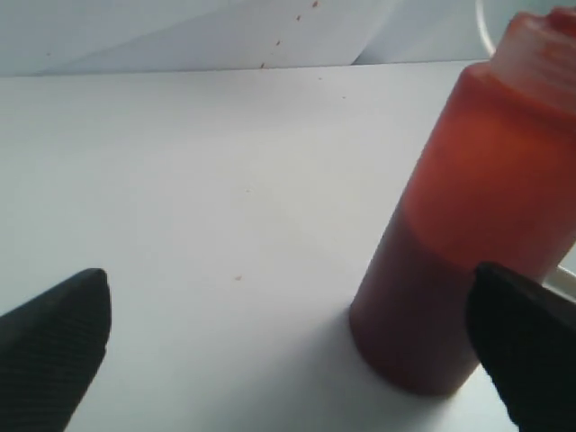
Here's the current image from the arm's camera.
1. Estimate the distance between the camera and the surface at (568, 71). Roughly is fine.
15 cm.
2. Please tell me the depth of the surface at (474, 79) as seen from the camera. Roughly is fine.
17 cm.
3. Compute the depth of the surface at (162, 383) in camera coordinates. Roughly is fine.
21 cm.
